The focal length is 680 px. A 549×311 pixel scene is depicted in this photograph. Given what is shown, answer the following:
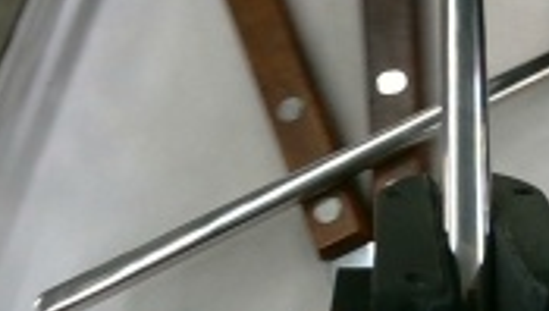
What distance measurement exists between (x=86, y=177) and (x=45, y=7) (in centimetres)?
6.0

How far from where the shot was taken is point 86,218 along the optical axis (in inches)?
7.70

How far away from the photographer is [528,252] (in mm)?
78

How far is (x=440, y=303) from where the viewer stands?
74 millimetres

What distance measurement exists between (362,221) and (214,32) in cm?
7.5

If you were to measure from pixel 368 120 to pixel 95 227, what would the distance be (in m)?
0.08

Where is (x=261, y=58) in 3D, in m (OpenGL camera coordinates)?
(-0.002, 0.024, -0.175)

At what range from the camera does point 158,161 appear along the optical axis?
0.628 feet

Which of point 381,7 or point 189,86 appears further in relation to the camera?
point 189,86

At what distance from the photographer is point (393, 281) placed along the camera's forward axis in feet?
0.26

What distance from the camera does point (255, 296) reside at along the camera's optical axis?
16.7cm

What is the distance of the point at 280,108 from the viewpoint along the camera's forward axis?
0.17 metres

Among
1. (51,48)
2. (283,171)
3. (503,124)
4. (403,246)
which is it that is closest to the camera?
(403,246)

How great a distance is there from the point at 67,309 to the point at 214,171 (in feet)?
0.16

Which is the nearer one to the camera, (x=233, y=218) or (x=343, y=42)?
(x=233, y=218)

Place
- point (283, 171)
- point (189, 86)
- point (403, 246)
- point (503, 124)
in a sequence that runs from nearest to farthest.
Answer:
point (403, 246) → point (503, 124) → point (283, 171) → point (189, 86)

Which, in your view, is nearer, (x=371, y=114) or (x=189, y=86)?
(x=371, y=114)

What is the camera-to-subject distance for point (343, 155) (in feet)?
0.50

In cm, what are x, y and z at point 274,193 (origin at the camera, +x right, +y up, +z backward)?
(0.1, -0.9, -15.5)

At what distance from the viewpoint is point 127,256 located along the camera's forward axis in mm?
163

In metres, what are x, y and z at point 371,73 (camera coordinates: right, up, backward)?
(0.023, 0.019, -0.161)

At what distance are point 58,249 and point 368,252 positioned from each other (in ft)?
0.30

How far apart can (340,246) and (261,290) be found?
26mm
